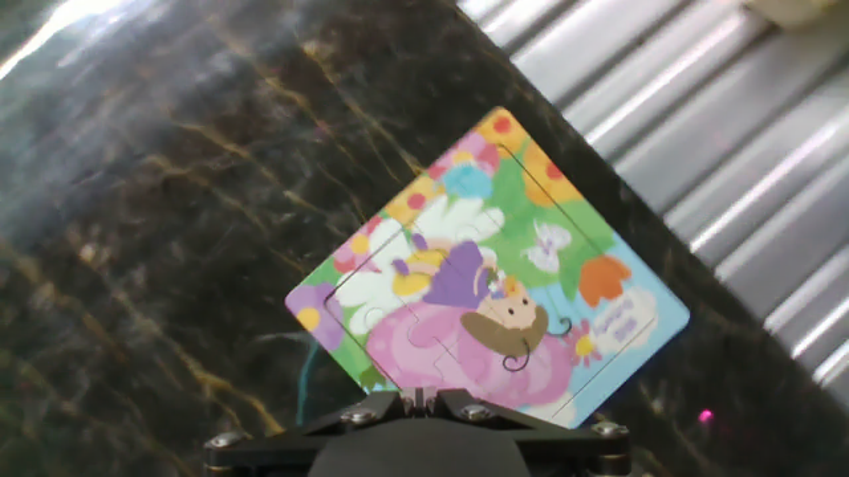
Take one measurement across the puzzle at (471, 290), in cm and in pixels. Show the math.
Actual size ≈ 14.9 cm
Edges: (390, 201), (586, 417)
Size in pixels = √((586 − 390)² + (417 − 201)²) = 292 px
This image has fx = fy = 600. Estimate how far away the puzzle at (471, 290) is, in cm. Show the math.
Distance from the camera = focal length × actual size / size in pixels = 600 × 14.9 / 292 = 30.6 cm
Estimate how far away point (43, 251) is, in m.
0.294
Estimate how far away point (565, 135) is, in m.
0.312
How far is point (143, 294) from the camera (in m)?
0.297
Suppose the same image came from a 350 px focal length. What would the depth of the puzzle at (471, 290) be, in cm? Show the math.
Distance from the camera = focal length × actual size / size in pixels = 350 × 14.9 / 292 = 17.9 cm
